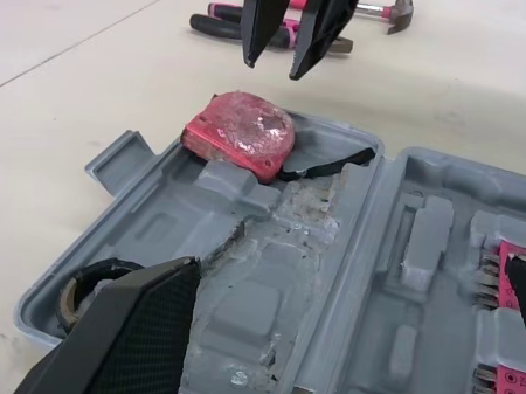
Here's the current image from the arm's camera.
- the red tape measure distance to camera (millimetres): 277
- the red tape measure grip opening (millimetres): 60
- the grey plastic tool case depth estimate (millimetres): 228
